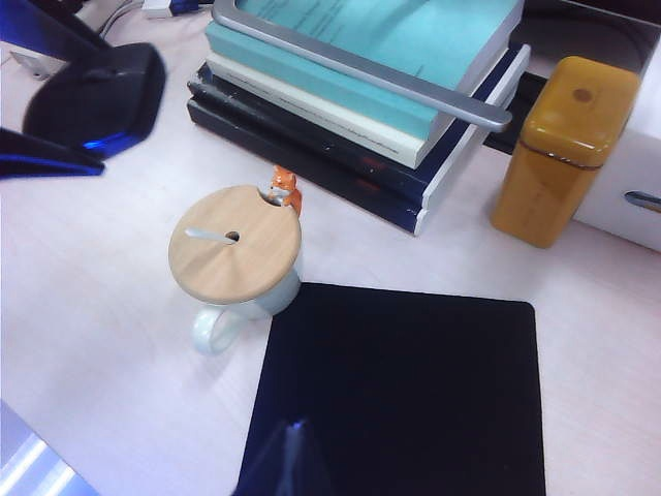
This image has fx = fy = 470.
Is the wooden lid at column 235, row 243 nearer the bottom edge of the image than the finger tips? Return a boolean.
False

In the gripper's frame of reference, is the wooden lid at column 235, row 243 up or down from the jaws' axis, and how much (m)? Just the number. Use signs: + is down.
0.11

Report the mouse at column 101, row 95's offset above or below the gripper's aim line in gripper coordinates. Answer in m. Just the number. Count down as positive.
-0.03

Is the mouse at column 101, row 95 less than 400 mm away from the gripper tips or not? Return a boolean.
True

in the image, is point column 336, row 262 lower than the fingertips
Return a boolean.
False

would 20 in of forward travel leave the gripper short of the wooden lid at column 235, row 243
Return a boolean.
False

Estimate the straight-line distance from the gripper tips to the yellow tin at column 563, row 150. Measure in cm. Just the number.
30

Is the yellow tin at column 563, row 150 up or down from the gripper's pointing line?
down

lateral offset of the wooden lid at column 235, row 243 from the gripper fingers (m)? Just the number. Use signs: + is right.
-0.07

